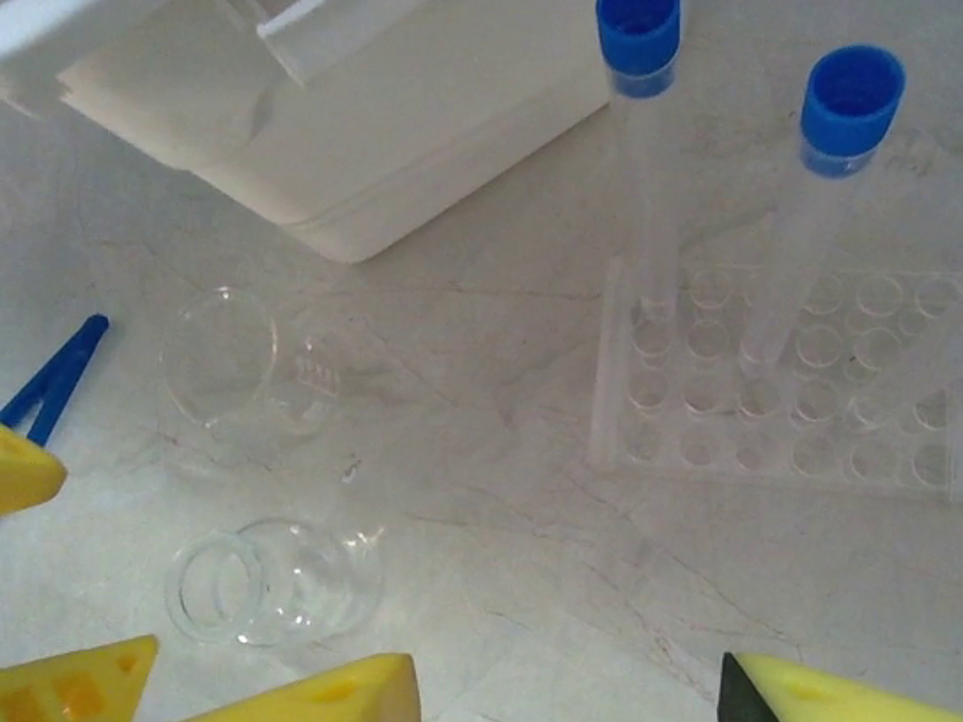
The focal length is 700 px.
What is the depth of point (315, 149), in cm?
23.3
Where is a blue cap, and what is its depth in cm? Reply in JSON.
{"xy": [855, 87], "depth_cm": 11.6}
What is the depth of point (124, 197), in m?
0.345
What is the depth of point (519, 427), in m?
0.285
